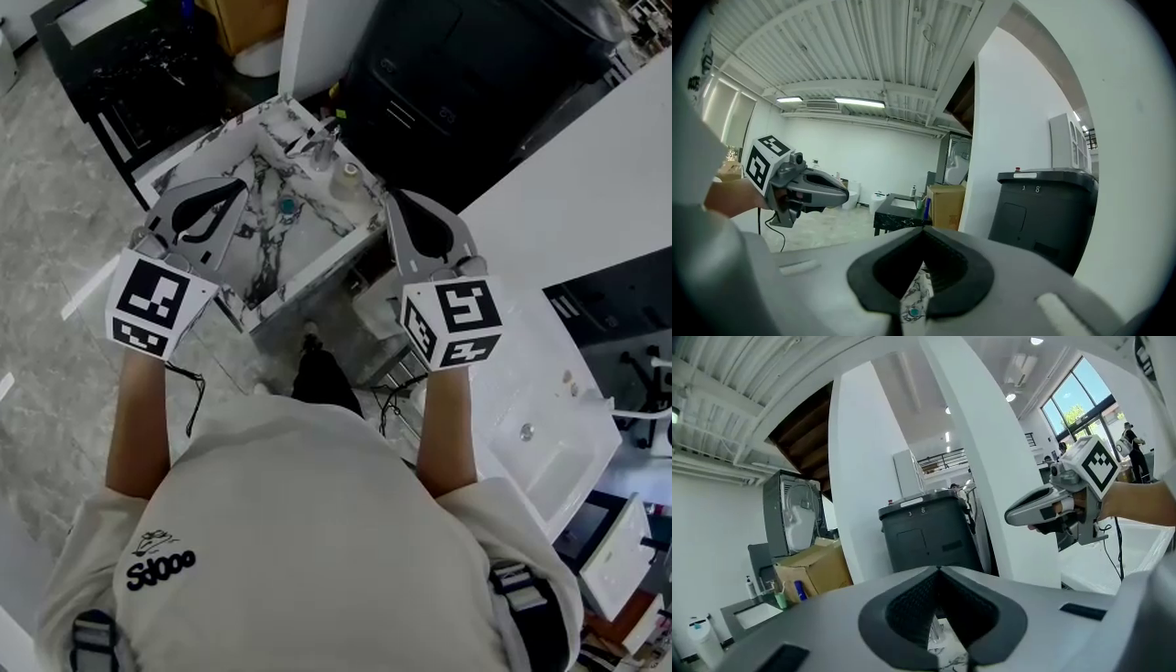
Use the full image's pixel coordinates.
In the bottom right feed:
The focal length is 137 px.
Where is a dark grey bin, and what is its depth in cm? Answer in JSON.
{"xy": [930, 534], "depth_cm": 77.1}
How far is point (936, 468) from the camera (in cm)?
571.3
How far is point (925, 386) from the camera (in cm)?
413.6
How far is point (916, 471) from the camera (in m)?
2.048
